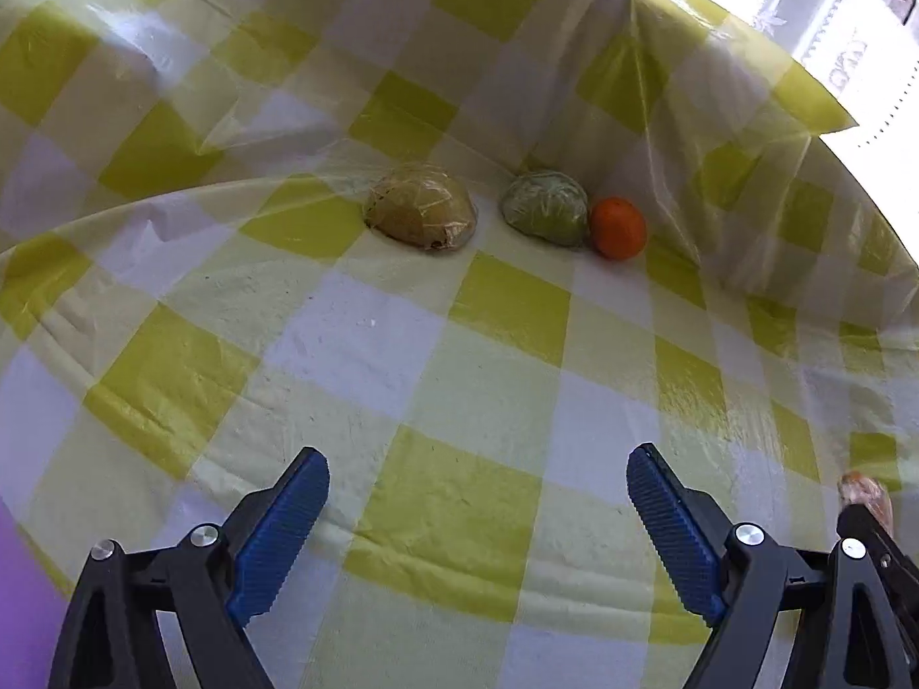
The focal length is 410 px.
The yellow-and-white checked plastic cloth at (511, 367) won't move. To reach it, does the wrapped green fruit at (545, 206) go up or down in the image?
=> Down
Can you confirm whether the wrapped green fruit at (545, 206) is wider than 12 cm?
=> No
Say right or left: which way should the bare orange at (618, 227) move to be centred horizontally in this photo?
=> Left
Using the wrist camera's axes, express the position of the yellow-and-white checked plastic cloth at (511, 367) relative to the bare orange at (618, 227) as left/right, up/down and forward/back distances. (Unit: centimeters)
=> Left by 7.4 cm, down by 8.4 cm, back by 6.5 cm
